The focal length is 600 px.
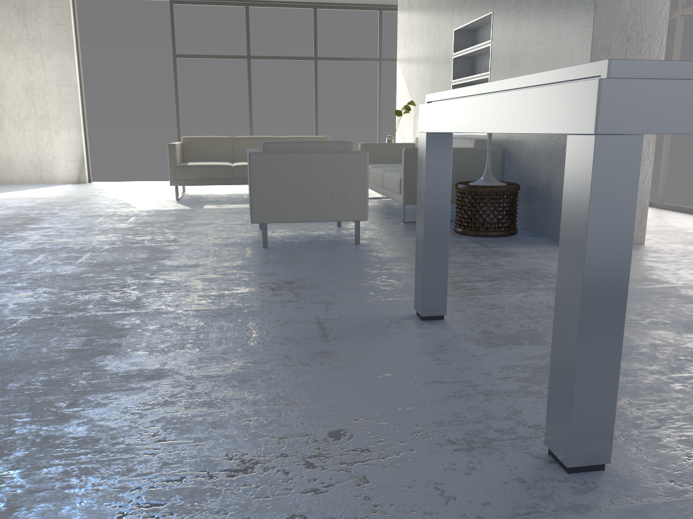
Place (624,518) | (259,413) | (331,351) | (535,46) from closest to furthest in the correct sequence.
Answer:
(624,518), (259,413), (331,351), (535,46)

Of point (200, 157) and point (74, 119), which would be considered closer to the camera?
point (200, 157)

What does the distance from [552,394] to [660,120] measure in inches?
24.1

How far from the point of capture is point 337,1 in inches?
333

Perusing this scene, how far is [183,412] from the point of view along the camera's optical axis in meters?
1.58

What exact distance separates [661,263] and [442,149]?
185 cm

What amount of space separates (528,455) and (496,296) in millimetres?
1363

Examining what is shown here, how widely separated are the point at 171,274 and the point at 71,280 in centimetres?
48

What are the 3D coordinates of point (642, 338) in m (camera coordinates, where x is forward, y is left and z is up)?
(2.13, -1.05, -0.28)

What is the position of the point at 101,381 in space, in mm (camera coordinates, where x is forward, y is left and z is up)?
(1770, 724, -360)

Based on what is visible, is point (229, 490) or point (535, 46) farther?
point (535, 46)

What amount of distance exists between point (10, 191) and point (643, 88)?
7725mm

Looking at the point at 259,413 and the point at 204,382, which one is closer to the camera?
the point at 259,413

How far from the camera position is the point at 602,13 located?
351 centimetres

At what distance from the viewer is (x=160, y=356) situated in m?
1.97

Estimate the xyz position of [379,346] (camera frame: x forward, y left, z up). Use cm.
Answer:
(206, -11, -30)

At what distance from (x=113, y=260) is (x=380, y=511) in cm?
269

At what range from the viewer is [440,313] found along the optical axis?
7.64ft

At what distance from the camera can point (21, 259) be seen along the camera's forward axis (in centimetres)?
346

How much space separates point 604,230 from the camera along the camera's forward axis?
3.86 ft

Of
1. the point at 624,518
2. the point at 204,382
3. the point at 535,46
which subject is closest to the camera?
the point at 624,518

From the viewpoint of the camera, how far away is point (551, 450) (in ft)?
4.40

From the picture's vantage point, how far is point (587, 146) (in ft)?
3.80
